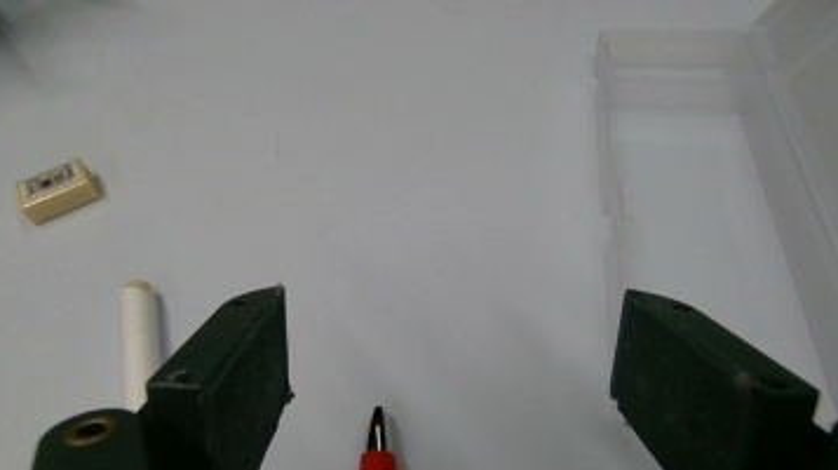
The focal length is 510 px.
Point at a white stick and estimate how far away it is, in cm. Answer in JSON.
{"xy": [139, 311], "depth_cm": 19.9}
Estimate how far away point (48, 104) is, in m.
0.315
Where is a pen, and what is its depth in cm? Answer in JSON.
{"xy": [379, 468], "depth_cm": 15.4}
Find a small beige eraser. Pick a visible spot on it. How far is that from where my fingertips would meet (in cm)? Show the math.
Where the fingertips would meet: pixel (441, 311), depth: about 11.2 cm
Small beige eraser: pixel (57, 191), depth: about 24.5 cm
Ahead = object depth - fingertip depth = 24.5 - 11.2 = 13.3 cm
Right of the fingertips: about -17.5 cm
Down from the fingertips: about -5.0 cm
Distance = sqrt(ahead^2 + right^2 + down^2) = sqrt(13.3^2 + (-17.5)^2 + (-5.0)^2) = 22.5 cm
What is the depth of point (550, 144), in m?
0.248
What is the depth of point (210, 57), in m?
0.332
